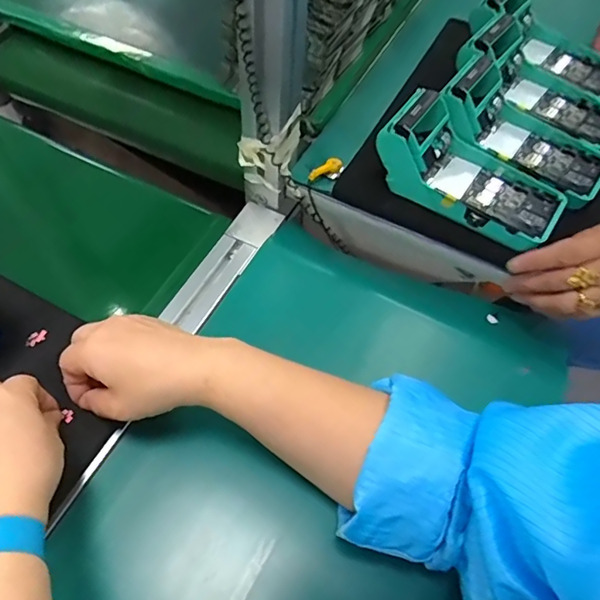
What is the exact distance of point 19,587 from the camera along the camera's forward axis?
0.226m

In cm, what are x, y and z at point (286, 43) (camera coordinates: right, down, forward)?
(-1.2, -19.4, 39.6)

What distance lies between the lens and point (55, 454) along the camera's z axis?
30.0 centimetres

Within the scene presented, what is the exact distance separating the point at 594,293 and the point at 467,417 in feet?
0.554

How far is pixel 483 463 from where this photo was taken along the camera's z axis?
0.274m

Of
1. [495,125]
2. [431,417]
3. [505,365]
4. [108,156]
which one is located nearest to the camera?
[431,417]

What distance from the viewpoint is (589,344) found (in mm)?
690

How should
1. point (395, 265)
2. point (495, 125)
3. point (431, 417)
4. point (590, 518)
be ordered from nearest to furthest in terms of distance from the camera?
1. point (590, 518)
2. point (431, 417)
3. point (495, 125)
4. point (395, 265)

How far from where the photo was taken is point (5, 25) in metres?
0.623

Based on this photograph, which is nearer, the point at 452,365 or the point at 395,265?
the point at 452,365

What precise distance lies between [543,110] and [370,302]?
0.280 metres

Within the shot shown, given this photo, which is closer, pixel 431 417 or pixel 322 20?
pixel 431 417

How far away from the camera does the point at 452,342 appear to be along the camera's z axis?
488 mm

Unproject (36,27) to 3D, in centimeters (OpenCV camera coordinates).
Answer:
(-32.8, -33.7, 62.0)

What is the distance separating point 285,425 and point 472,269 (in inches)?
10.31

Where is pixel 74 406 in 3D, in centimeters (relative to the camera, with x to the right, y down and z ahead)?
(-18.4, 8.8, 38.1)

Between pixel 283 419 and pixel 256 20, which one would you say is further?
pixel 256 20

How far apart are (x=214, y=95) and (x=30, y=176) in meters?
0.352

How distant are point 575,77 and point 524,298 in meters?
0.289

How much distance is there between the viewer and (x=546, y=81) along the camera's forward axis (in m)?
0.572

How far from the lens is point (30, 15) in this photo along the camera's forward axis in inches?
24.32

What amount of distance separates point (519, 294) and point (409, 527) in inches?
9.87

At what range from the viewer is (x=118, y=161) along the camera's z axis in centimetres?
73.1
